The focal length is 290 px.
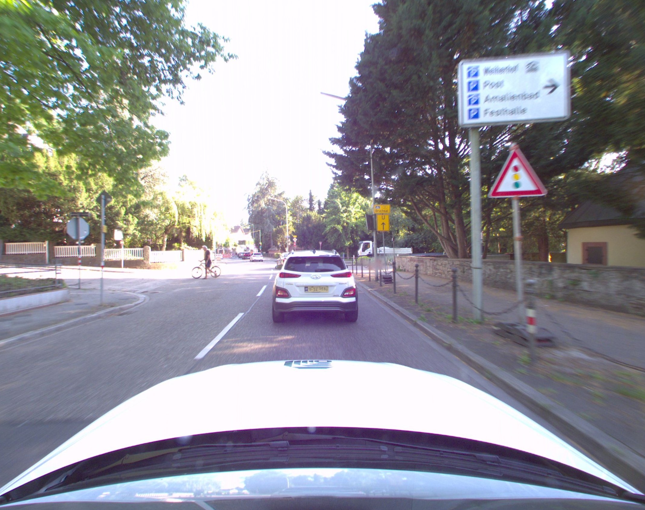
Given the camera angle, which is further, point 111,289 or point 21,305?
point 111,289

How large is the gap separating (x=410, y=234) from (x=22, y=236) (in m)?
43.2

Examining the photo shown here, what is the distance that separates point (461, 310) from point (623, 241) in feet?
26.7

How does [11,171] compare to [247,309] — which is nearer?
[247,309]

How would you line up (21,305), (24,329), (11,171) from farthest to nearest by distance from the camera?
(11,171)
(21,305)
(24,329)

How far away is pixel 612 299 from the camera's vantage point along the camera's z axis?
6237mm

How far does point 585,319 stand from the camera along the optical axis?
219 inches

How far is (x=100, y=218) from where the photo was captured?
63.0 ft

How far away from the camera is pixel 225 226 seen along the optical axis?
2607 cm

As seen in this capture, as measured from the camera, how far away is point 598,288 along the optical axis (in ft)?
21.3

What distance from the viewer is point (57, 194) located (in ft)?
31.4

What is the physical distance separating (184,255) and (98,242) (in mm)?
5905

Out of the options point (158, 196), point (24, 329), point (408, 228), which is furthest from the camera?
point (408, 228)

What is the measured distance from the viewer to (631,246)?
34.1 feet

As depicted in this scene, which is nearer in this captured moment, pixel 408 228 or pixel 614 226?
pixel 614 226

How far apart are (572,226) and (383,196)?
7769 mm

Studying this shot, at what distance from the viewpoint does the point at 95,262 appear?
65.8 ft

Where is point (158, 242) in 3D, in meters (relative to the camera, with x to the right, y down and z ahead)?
(-16.14, -1.21, 27.57)

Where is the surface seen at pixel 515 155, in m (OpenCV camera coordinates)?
(2.95, -1.52, 4.68)

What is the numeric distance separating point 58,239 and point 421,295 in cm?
2444

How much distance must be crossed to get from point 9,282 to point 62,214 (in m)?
14.3

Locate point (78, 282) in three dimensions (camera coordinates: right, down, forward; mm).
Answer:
(-11832, 1297, 13400)

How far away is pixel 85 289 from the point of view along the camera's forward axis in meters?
11.3
